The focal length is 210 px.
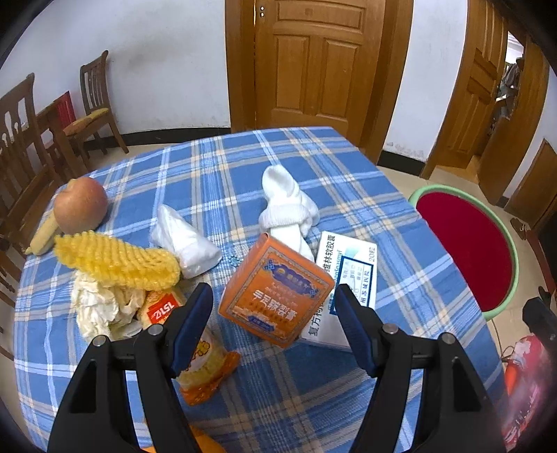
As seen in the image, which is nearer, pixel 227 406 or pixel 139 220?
pixel 227 406

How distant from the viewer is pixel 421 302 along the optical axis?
152 millimetres

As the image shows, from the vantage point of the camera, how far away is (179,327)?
7.3 cm

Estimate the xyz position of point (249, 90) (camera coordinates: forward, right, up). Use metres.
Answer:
(1.163, -0.171, 0.903)

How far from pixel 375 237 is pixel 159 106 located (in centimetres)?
161.4

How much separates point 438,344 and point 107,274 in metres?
0.163

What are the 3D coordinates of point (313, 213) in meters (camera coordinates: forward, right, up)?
(0.185, 0.033, 0.015)

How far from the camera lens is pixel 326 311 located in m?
0.132

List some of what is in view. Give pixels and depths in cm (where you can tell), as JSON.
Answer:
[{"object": "apple", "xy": [81, 204]}, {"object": "knotted white sock", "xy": [289, 206], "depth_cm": 16.2}, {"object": "orange box", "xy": [275, 291], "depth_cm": 10.3}, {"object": "yellow foam net", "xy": [115, 260]}, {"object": "white medicine carton", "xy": [343, 279]}]

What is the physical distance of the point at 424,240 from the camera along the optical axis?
0.196 metres

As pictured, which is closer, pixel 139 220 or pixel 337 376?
pixel 337 376

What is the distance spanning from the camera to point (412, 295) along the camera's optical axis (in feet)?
0.516

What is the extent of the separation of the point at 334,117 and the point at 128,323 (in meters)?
1.543

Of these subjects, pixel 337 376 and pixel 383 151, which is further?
pixel 383 151

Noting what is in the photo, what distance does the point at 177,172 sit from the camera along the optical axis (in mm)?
256

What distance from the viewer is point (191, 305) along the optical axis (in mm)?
88

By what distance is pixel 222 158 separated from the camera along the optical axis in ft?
0.907

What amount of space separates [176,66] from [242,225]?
139.1cm
